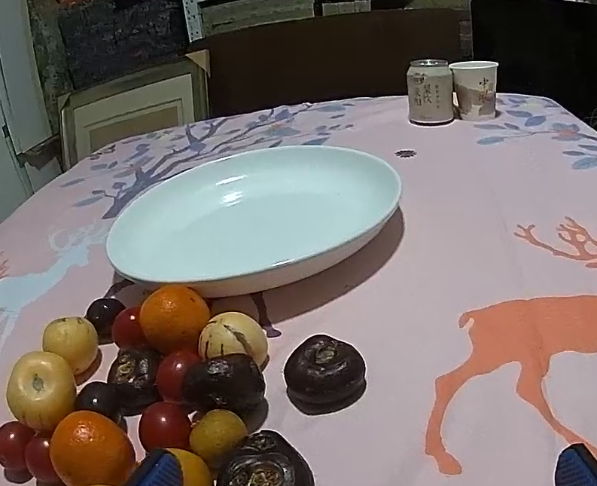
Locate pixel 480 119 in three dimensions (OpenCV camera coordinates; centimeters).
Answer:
(25.7, -18.9, 62.6)

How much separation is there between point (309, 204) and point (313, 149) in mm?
86

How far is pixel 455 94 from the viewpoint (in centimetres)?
63.5

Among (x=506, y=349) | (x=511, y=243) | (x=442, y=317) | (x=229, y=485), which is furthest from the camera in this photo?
(x=511, y=243)

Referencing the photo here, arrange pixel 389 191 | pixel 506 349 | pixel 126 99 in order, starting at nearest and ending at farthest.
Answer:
pixel 506 349
pixel 389 191
pixel 126 99

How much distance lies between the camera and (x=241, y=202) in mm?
466

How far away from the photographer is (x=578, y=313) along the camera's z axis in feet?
0.82

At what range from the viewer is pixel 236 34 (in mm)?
1464

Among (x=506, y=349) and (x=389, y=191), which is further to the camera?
(x=389, y=191)

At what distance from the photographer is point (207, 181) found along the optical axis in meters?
0.49

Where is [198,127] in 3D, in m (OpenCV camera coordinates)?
(-0.185, -0.212, 0.816)

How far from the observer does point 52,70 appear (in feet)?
5.36

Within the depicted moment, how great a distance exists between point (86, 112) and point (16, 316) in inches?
58.06

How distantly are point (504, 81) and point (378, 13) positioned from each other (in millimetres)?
450

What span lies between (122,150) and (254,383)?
27.76 inches

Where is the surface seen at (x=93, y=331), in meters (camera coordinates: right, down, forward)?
(-0.144, 0.056, 0.297)

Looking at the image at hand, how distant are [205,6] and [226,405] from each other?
159.8 centimetres

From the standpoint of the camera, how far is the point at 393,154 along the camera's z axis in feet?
1.78

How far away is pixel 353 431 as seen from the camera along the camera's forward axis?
0.692 ft

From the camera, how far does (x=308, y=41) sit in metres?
1.43

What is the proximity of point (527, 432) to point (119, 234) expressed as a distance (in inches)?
14.04

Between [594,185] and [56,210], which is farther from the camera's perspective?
[56,210]

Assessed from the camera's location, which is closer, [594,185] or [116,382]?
[116,382]
